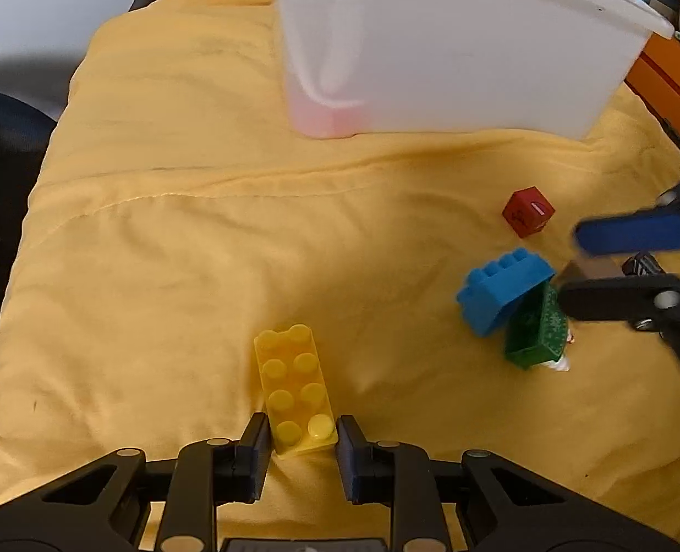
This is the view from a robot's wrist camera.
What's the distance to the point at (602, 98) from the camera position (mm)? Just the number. 237
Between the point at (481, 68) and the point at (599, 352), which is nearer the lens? point at (599, 352)
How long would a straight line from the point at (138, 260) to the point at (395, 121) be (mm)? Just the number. 171
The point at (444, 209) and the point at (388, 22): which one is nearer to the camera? point at (388, 22)
